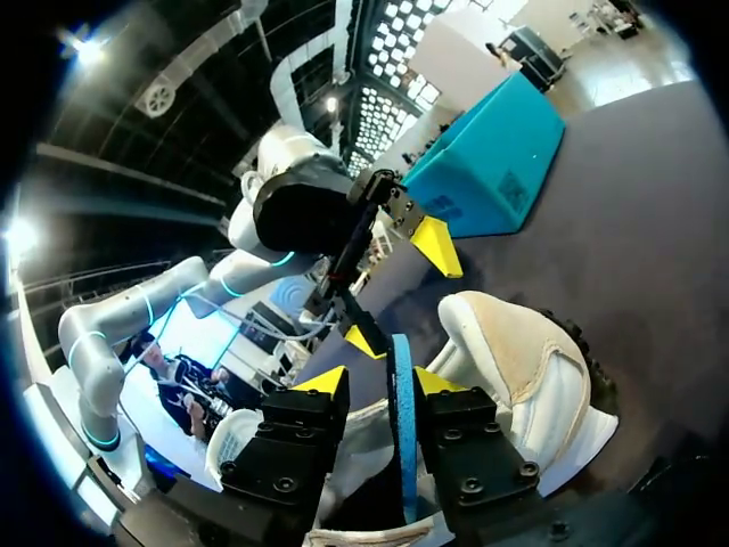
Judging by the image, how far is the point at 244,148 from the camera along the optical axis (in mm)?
4608

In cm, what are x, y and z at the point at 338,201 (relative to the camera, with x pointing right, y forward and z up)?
(-3.6, 19.5, 6.8)

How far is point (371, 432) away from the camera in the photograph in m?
0.119

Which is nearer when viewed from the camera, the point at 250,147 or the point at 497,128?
the point at 497,128

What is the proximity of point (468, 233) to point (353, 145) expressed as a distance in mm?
7717

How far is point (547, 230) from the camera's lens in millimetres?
224

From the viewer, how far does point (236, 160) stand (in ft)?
15.418

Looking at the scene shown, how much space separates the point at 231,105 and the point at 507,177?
5582 millimetres

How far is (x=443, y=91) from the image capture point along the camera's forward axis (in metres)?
4.215

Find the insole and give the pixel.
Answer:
[401, 438]

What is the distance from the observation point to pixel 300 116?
5058 mm

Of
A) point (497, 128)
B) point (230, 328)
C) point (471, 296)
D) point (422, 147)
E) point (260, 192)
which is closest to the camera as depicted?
point (471, 296)

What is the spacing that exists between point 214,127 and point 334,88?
11.974 ft

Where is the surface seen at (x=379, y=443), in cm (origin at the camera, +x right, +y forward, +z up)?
(0.0, 12.1, -9.9)

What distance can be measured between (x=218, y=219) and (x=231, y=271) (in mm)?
6502

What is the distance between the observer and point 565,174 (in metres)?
0.235

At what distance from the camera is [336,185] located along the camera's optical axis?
0.203 metres

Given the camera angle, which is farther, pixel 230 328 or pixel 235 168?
pixel 235 168
